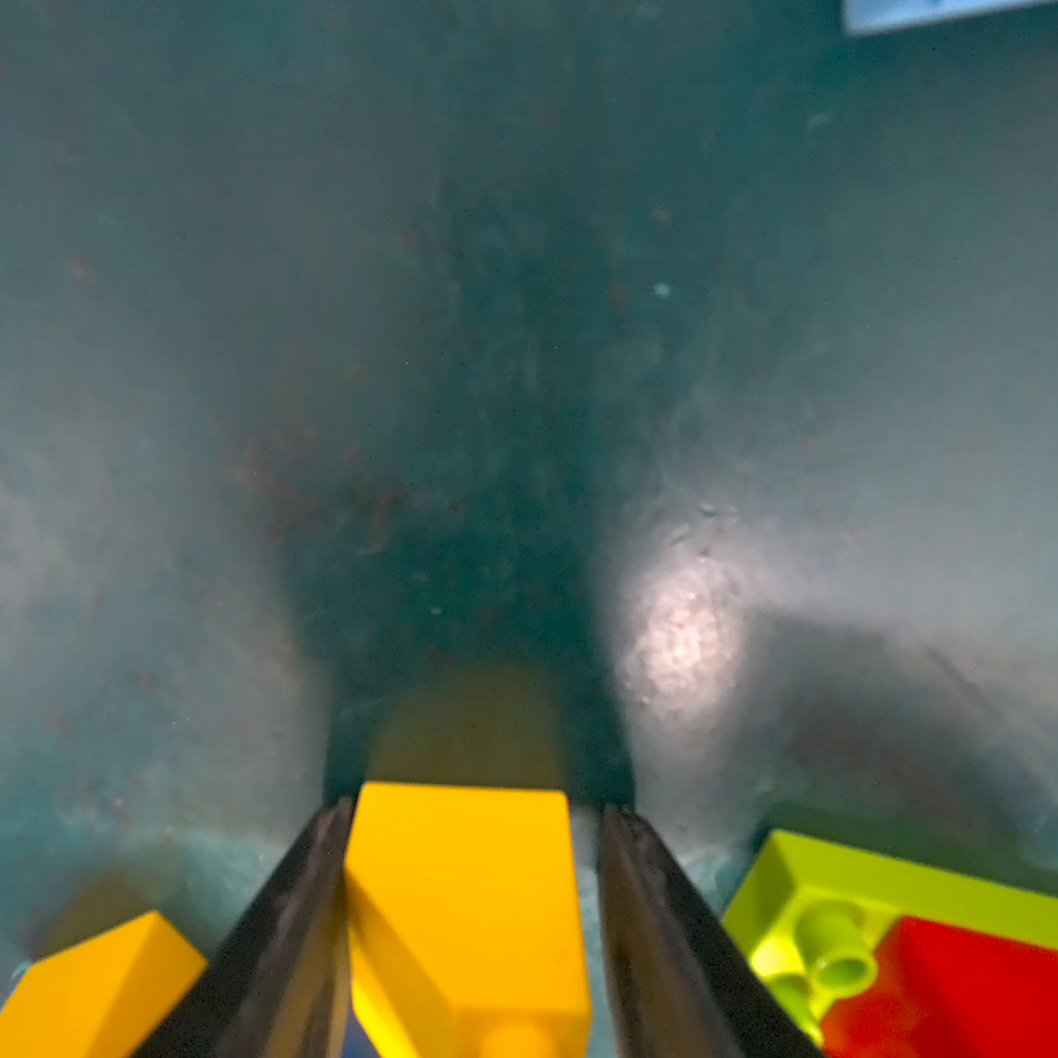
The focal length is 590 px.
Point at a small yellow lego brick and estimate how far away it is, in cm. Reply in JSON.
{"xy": [458, 861], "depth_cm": 8.1}
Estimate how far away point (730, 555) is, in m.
0.075
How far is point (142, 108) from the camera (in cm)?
5.9
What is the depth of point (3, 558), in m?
0.079
